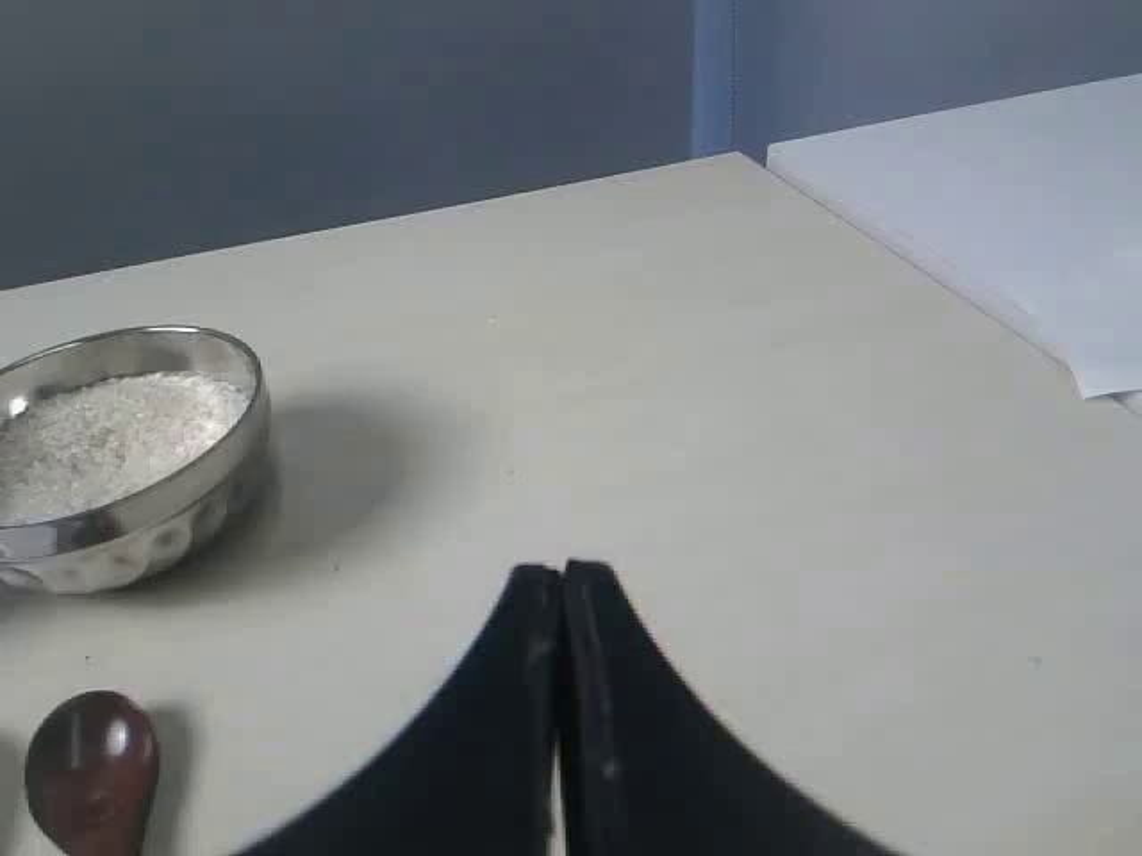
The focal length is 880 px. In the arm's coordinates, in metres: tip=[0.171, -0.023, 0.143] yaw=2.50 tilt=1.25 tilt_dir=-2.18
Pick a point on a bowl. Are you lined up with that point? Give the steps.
Bowl: at (125, 457)
Where the gripper would land if it went straight down: below the picture
Offset right in the picture ~ -0.207 m
Offset up in the picture ~ 0.215 m
Picture right, in the arm's axes = (cos(yaw), sin(yaw)) = (cos(2.50), sin(2.50)) = (-0.801, 0.598)
Picture up, in the arm's axes = (-sin(yaw), cos(yaw)) = (-0.598, -0.801)
Move = offset right * picture right + offset up * picture up = -0.207 * (-0.801, 0.598) + 0.215 * (-0.598, -0.801) = (0.037, -0.296) m
New position = tip + move = (0.171, -0.023) + (0.037, -0.296) = (0.208, -0.319) m
Distance to move = sqrt(0.037**2 + (-0.296)**2) = 0.298 m
Lined up (within 0.02 m)? 0.298 >= 0.02, so no
